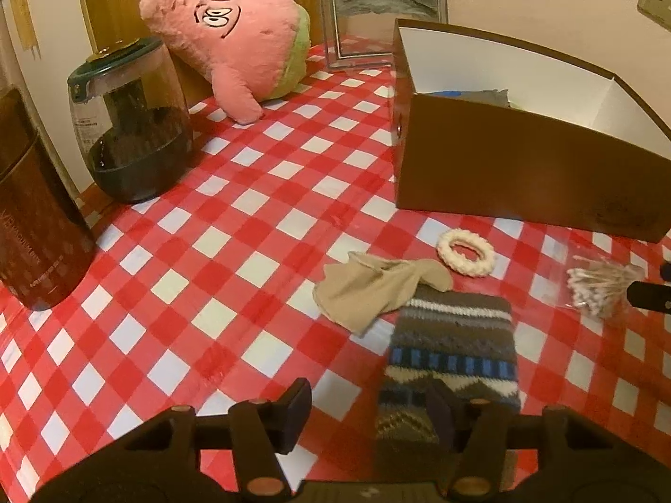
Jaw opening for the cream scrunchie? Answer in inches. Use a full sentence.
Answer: The cream scrunchie has a width of 2.0 inches.
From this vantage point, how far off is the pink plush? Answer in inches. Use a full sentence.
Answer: Along the camera's viewing axis, the pink plush is 11.8 inches out.
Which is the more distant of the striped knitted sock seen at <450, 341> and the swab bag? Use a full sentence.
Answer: From the camera's viewpoint, the farther of the striped knitted sock seen at <450, 341> and the swab bag is the swab bag.
